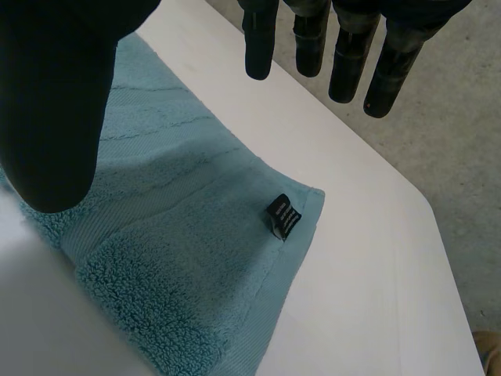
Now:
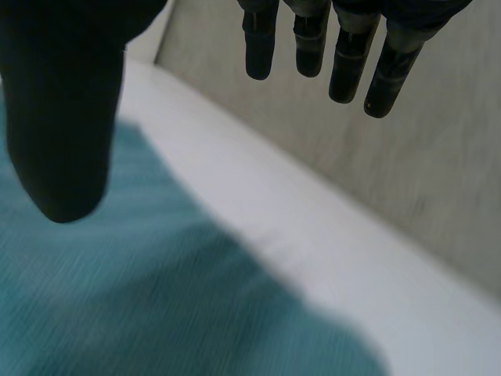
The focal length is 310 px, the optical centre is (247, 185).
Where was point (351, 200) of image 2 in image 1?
[239, 31]
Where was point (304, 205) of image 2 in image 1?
[180, 12]
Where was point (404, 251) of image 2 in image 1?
[276, 72]
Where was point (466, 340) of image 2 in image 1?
[299, 123]
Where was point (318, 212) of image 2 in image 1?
[195, 22]
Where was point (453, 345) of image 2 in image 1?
[284, 120]
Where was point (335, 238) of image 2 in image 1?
[203, 39]
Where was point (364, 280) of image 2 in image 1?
[219, 67]
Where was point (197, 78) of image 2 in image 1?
out of view
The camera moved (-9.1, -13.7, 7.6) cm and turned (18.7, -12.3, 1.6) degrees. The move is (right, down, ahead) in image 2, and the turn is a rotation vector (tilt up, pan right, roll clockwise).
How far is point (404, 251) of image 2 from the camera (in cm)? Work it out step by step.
In image 1: (276, 72)
Lens distortion: small
With the camera's turn undone = (276, 72) rotated by (-18.7, 12.3, -1.6) degrees = (340, 174)
Shift in y = 174 - 251 = -77 px
Pixels from centre = 174 - 185 = -11 px
Depth = (focal length * move down - pixels from centre * move ahead) / shift = (310 * (-13.7) - (-11) * 7.6) / (-77) = (-4247 - (-83.6)) / (-77) = -4163.4 / (-77) = 54.1 cm
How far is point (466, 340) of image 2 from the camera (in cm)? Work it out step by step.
In image 1: (299, 123)
Lens distortion: small
With the camera's turn undone = (299, 123) rotated by (-18.7, 12.3, -1.6) degrees = (370, 222)
Shift in y = 222 - 340 = -118 px
Pixels from centre = 222 - 185 = 37 px
Depth = (focal length * move down - pixels from centre * move ahead) / shift = (310 * (-13.7) - 37 * 7.6) / (-118) = (-4247 - 281.2) / (-118) = -4528.2 / (-118) = 38.4 cm
